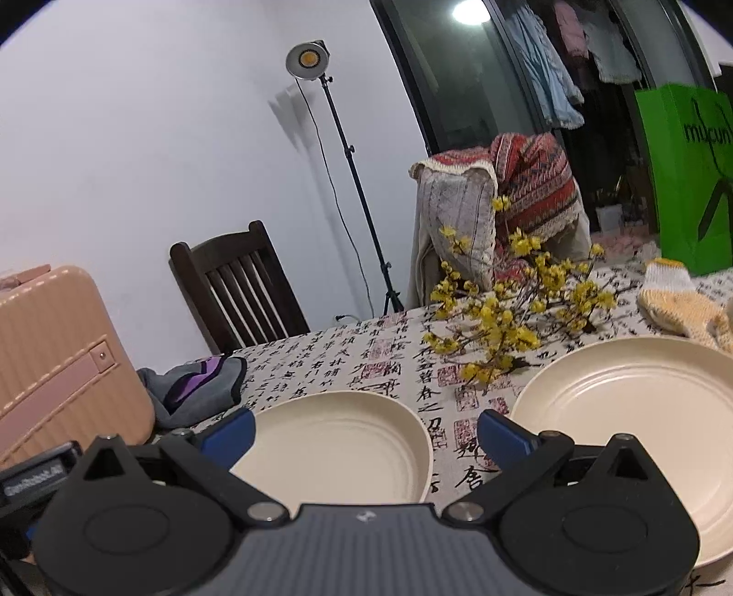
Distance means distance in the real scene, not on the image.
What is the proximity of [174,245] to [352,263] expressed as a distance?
45.95 inches

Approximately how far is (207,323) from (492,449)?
0.729 m

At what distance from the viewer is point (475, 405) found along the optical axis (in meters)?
0.268

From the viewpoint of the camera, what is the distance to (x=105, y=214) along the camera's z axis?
1.607 feet

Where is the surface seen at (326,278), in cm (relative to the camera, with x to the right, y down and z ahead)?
(-18.9, -24.1, 154.9)

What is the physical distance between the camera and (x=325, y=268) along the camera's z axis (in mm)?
1558

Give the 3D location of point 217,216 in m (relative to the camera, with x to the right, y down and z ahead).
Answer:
(-0.421, -0.323, 0.857)

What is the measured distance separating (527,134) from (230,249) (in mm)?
1686

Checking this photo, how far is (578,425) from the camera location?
193 mm

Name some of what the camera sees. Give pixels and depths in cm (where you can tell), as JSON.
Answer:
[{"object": "glass door", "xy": [467, 91]}, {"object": "studio lamp", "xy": [308, 59], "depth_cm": 116.1}, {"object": "calligraphy-print tablecloth", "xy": [366, 362], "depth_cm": 40.5}]

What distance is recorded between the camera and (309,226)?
148.7 centimetres

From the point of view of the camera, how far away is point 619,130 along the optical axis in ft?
7.944

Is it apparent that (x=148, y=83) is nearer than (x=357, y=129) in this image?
Yes

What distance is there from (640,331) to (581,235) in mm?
808

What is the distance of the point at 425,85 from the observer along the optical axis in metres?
1.488

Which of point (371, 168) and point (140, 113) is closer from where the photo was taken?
point (140, 113)

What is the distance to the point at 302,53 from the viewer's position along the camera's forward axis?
1.128m

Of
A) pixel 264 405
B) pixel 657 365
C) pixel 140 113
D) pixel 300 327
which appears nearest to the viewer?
pixel 657 365
